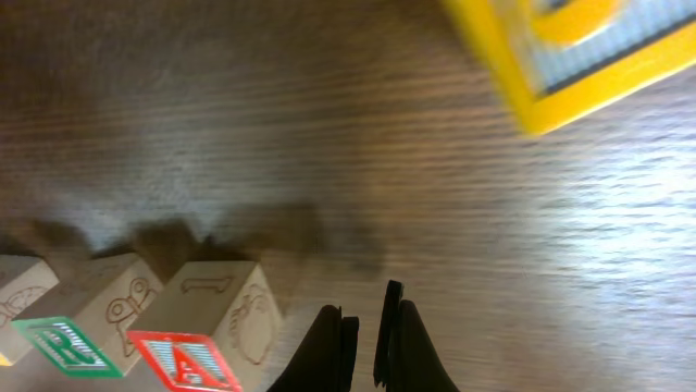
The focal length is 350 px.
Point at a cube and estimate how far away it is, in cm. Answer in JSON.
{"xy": [203, 333], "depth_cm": 9.5}
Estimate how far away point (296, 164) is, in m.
0.095
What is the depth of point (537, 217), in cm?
8.8
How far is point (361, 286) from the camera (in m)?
0.113
